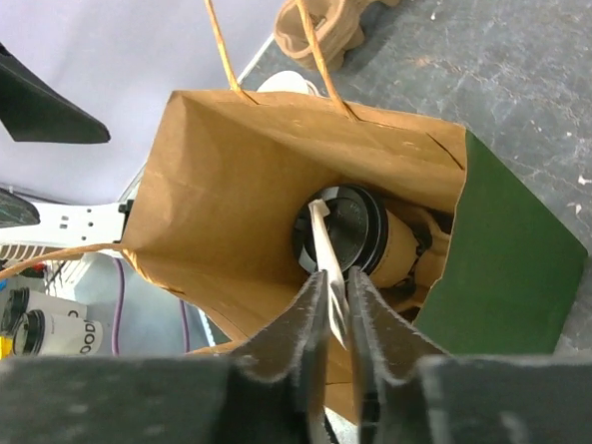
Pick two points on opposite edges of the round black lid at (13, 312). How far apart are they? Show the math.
Actual span ≈ 8.4 cm
Opposite edges: (6, 336), (22, 287)
Span in the image = √((22 − 6)² + (336 − 287)²) = 52 px
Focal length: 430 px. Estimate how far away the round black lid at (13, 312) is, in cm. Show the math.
Distance from the camera = focal length × actual span ÷ span in the image = 430 × 8.4 ÷ 52 = 69.5 cm
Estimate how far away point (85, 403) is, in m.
0.032
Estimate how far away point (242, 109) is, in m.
0.252
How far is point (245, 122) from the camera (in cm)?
28.5
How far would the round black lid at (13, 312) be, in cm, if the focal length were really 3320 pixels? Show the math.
Distance from the camera = focal length × actual span ÷ span in the image = 3320 × 8.4 ÷ 52 = 536.3 cm
